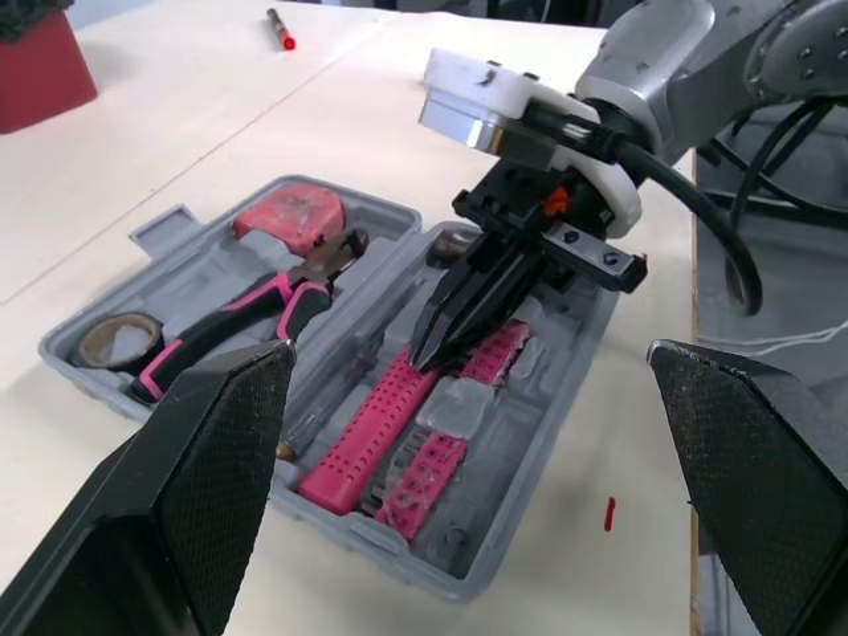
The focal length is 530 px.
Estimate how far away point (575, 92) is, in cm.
23.1
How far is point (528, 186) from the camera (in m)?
0.223
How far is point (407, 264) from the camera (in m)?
0.305
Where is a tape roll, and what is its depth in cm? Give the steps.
Location: (93, 354)
Edges: (83, 336), (163, 347)
Span in pixels = √((163 − 83)² + (347 − 336)²) = 81 px
True span ≈ 4.0 cm
Depth = focal length × true span ÷ span in pixels = 530 × 4.0 ÷ 81 = 26.2 cm
